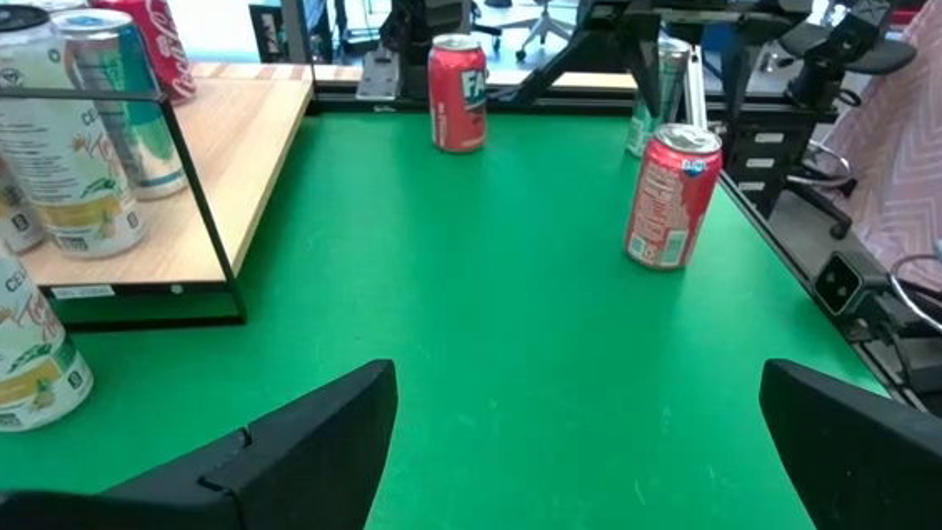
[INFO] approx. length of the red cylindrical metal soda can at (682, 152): 0.130 m
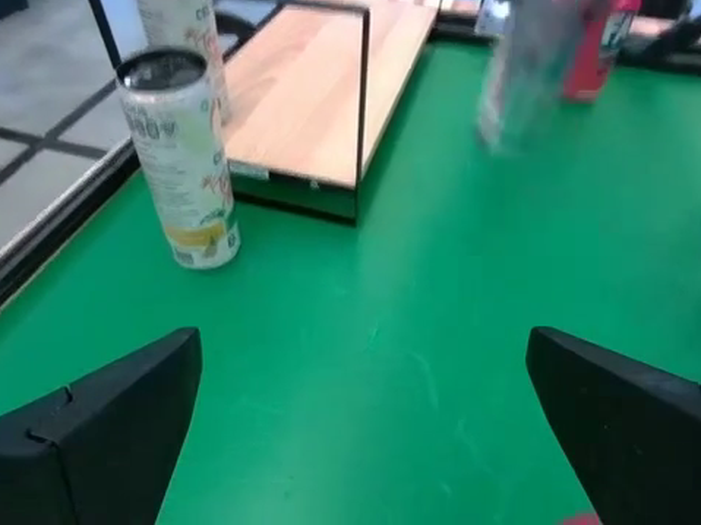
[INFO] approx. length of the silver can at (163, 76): 0.156 m
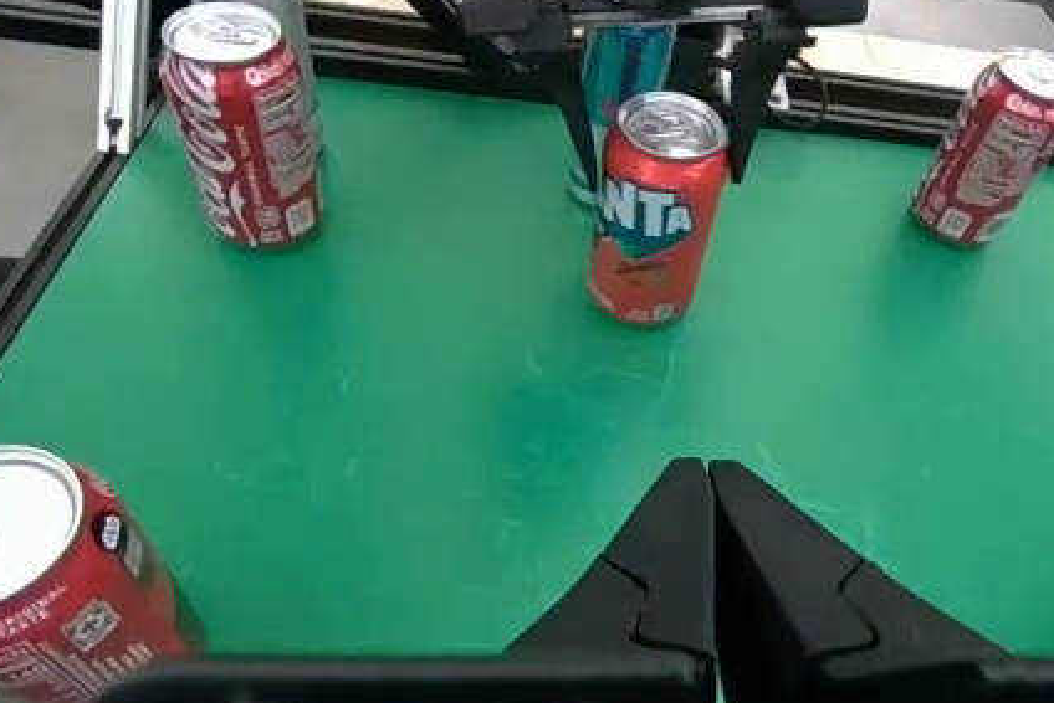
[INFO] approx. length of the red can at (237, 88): 0.129 m
